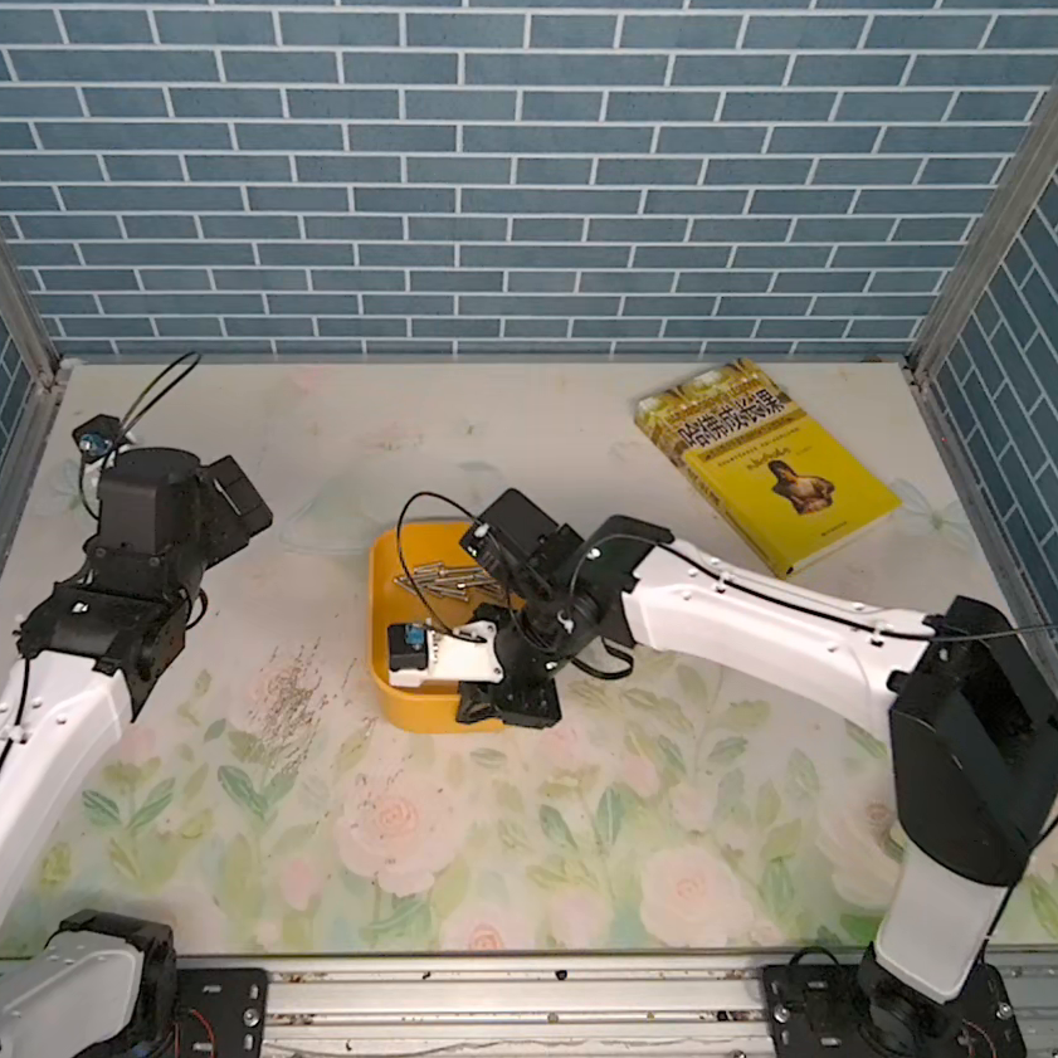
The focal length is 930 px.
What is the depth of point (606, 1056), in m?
0.742
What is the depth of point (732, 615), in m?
0.561
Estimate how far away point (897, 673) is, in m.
0.489
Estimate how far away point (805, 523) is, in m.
1.033
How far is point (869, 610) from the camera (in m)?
0.528
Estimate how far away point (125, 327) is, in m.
1.237
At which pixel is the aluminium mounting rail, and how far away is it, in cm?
(529, 1017), 76.6 cm
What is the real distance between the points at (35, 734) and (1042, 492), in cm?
105.3
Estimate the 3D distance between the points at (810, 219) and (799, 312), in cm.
15.4
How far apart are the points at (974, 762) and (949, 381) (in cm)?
90.0
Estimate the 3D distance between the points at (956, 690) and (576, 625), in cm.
22.8
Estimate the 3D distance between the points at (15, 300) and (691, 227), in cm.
84.0
